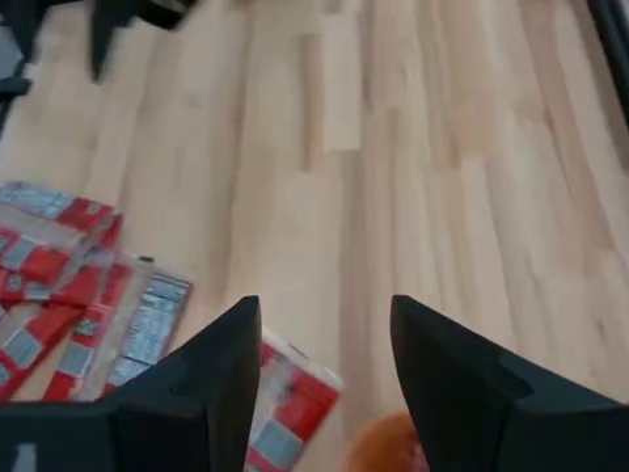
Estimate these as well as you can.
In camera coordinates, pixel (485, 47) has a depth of 493 millimeters.
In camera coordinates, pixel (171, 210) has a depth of 454 millimeters.
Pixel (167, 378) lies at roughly 62 millimeters from the camera.
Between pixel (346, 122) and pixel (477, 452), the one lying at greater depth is pixel (346, 122).
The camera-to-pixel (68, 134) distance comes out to 519 millimeters.
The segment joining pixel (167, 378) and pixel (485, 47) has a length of 535 millimeters.
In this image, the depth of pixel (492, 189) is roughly 422 millimeters.
